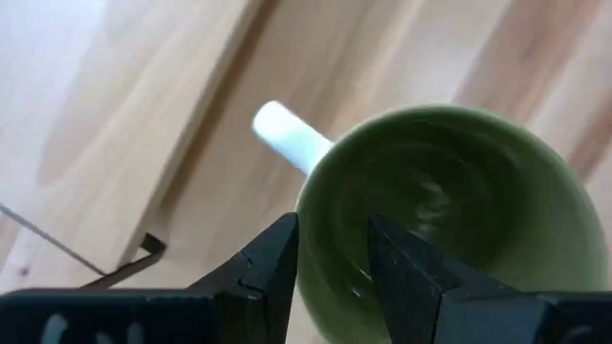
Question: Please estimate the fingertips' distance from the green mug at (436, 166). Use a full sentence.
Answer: The gap from the gripper tips to the green mug at (436, 166) is around 2.2 in.

